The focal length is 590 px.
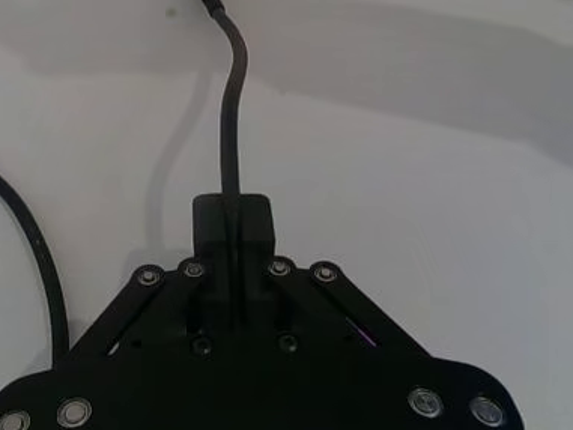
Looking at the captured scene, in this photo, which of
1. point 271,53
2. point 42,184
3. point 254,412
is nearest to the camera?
point 254,412

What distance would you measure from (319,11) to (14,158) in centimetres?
14.3

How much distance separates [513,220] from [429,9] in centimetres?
11.3

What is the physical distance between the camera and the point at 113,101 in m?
0.209

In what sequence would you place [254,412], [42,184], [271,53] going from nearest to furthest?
[254,412]
[42,184]
[271,53]

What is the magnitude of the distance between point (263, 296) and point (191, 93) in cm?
10.2

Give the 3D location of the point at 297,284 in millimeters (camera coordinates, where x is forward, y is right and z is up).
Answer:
(144, 2, -16)

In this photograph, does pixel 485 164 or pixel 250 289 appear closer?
pixel 250 289

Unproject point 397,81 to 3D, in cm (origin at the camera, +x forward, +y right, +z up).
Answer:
(23.7, 4.3, 5.3)

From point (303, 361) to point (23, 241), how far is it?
10.7 cm

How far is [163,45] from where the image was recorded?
0.752 feet

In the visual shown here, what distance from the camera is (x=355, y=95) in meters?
0.229

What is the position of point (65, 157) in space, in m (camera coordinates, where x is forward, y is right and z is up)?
(0.192, -0.074, 0.019)

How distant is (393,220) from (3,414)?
133mm

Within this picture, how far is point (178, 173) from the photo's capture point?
19.5cm

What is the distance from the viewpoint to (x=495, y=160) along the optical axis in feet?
0.725

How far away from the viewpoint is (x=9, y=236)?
17.6cm

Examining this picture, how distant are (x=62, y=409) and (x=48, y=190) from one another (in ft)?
0.338

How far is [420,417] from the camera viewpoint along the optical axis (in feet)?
0.343

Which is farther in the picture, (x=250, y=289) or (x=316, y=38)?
(x=316, y=38)

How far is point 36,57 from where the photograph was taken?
215 millimetres

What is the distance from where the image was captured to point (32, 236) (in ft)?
0.559

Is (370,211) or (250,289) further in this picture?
(370,211)
